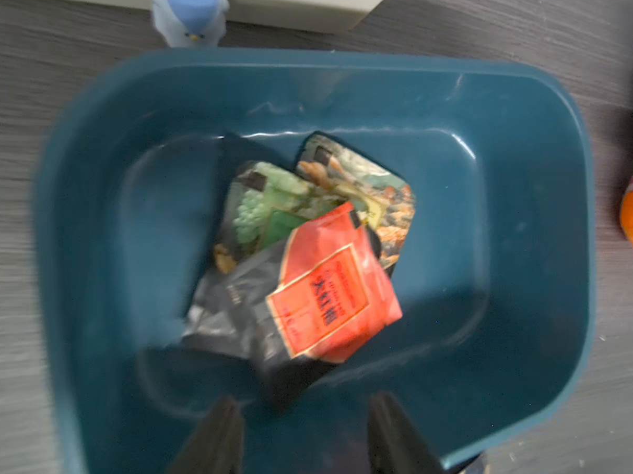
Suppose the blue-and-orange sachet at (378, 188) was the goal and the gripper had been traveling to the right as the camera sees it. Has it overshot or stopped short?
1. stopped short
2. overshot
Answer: 1
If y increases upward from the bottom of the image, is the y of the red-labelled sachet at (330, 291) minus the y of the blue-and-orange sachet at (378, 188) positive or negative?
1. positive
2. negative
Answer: 2
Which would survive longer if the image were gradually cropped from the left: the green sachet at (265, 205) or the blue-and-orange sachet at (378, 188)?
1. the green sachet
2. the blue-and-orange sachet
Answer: 2
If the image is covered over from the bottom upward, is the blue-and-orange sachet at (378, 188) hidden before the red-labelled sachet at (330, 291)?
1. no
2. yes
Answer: 1
